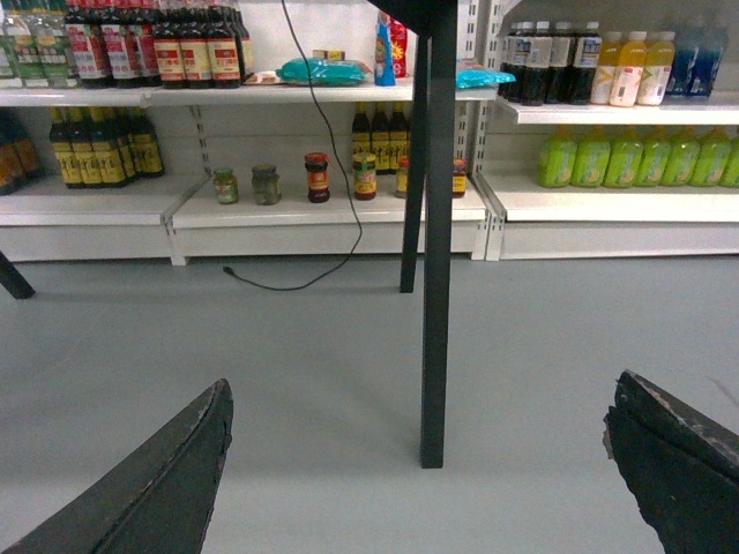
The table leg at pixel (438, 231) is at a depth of 0.68 m.
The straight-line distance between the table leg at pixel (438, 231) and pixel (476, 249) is 0.75 m.
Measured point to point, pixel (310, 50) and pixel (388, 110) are 0.31 m apart.
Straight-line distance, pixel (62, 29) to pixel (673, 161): 1.80 m.
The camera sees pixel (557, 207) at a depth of 1.34 m.
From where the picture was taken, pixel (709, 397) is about 0.91 m away.
